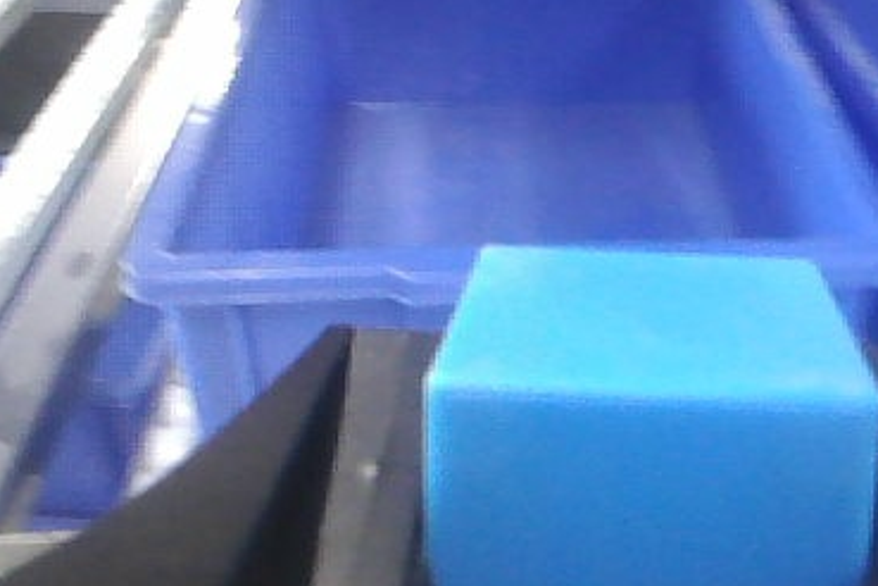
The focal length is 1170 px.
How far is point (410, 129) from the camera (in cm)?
93.1
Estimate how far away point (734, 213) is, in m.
0.828
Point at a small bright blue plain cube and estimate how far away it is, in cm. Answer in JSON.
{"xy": [655, 425], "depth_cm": 9.0}
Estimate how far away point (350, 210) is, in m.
0.819
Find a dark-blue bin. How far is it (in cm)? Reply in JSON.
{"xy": [460, 82], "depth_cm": 96.0}
